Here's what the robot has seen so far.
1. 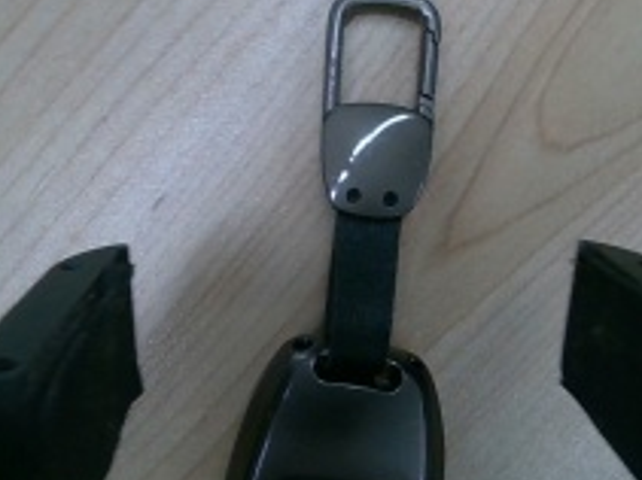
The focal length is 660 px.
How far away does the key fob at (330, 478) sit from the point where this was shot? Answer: ~0.120 meters
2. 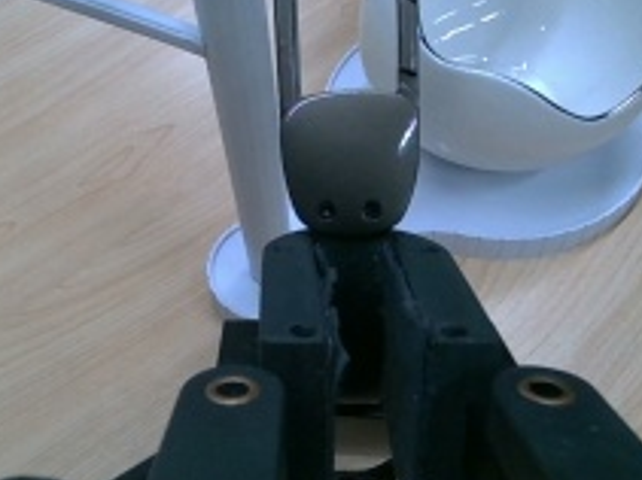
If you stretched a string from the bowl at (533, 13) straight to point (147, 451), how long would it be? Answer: ~0.277 meters
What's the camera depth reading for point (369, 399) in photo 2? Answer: ~0.106 meters
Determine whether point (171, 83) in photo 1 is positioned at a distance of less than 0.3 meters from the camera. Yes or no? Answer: Yes
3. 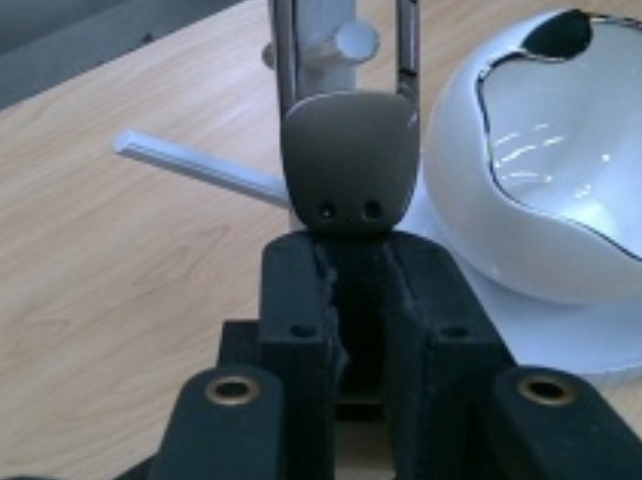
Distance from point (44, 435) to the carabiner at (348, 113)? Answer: ~0.250 meters
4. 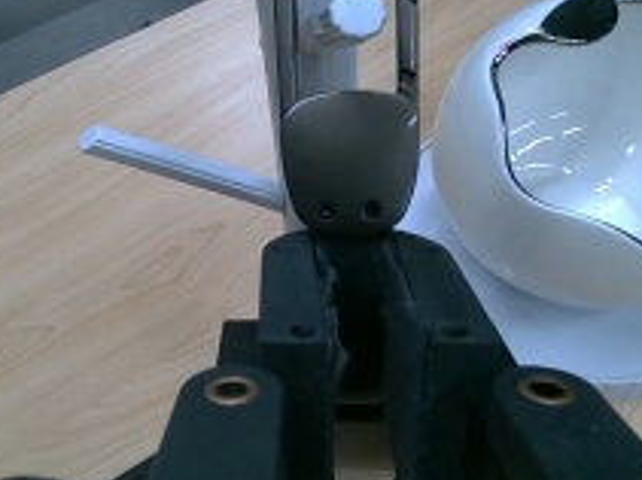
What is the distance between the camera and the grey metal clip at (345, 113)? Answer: ~0.104 meters
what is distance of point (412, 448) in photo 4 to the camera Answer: ~0.084 meters
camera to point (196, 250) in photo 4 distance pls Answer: ~0.335 meters
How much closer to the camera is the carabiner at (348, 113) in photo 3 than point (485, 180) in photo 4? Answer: 0.143 meters
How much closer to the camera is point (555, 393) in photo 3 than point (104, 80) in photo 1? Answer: 0.054 meters
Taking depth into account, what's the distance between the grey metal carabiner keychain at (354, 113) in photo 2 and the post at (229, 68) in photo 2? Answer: ~0.100 meters
